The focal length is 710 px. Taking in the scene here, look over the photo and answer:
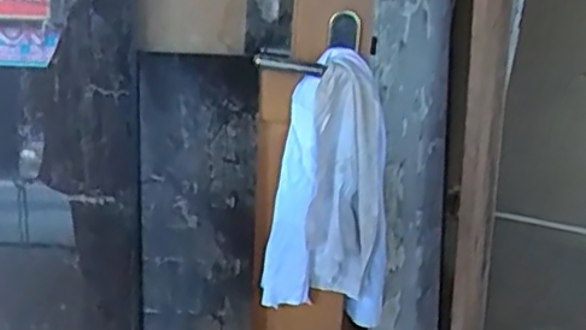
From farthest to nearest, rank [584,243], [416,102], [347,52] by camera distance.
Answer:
[584,243] > [416,102] > [347,52]

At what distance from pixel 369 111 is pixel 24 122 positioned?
482 mm

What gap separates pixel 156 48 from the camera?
0.95 m

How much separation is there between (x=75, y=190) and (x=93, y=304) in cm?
18.5

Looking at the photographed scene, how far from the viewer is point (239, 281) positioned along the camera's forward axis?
1.07m

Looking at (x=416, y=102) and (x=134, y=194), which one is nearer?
(x=134, y=194)

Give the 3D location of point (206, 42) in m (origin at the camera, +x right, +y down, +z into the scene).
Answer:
(-0.120, -0.171, 0.985)

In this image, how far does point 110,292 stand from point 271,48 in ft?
1.44

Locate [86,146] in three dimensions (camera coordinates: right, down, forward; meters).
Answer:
(-0.290, -0.026, 0.988)

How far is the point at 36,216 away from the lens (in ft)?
3.39

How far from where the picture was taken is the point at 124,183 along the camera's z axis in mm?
1005

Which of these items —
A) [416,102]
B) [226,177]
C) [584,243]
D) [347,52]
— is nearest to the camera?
[347,52]

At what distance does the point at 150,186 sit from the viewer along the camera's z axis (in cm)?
101.7

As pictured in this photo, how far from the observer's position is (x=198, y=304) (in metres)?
1.08

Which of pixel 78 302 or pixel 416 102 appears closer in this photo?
pixel 78 302

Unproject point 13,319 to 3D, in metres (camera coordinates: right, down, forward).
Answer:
(-0.429, 0.238, 1.079)

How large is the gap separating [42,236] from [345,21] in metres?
0.54

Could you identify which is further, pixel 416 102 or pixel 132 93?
pixel 416 102

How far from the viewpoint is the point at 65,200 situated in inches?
40.07

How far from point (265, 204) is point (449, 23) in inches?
20.04

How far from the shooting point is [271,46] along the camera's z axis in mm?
1031

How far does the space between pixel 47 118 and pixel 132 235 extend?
205 millimetres

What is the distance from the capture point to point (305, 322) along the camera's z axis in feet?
3.64
